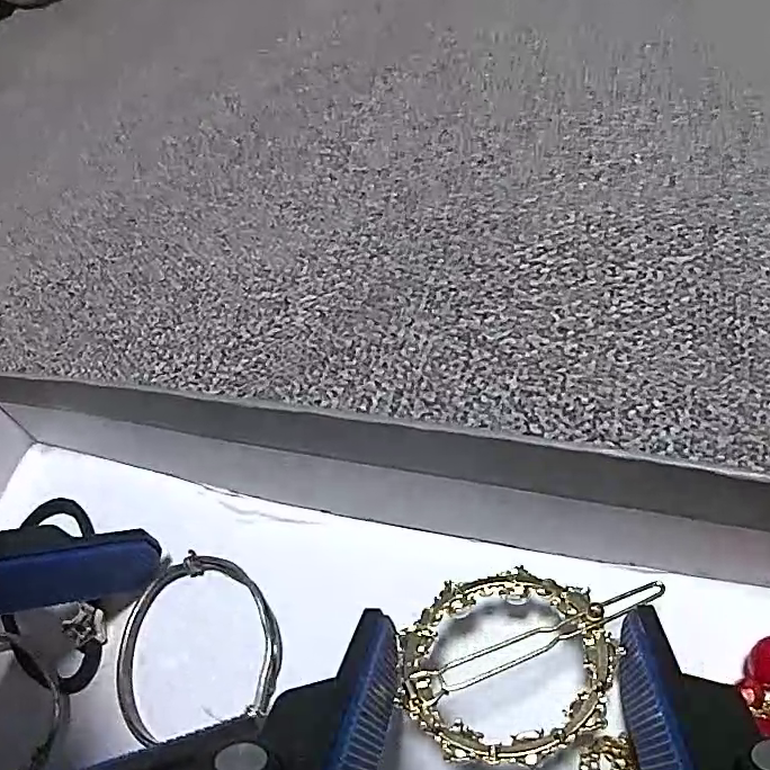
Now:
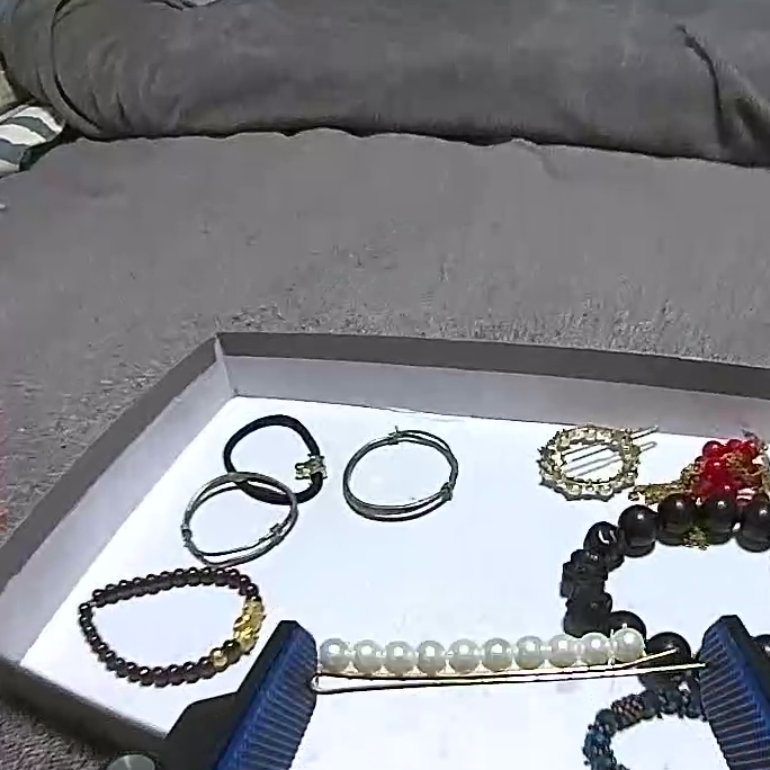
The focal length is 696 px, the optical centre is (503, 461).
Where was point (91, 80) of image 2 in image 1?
out of view
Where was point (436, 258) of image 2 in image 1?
[345, 135]
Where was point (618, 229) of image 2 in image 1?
[644, 56]
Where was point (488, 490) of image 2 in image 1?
hidden
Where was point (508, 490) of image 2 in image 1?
hidden
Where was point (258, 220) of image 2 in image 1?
[143, 97]
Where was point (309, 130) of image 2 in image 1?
out of view
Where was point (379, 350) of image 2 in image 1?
[153, 414]
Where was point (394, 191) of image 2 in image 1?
[322, 24]
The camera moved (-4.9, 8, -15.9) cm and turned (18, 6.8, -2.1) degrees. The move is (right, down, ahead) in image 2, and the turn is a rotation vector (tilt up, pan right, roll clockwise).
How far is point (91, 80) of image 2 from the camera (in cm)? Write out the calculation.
Match in image 1: out of view, so can't triangulate
Estimated depth: about 78.2 cm
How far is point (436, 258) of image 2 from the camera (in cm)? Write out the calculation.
Match in image 1: (345, 135)
Lens distortion: too large to triangulate
Estimated depth: about 43.4 cm
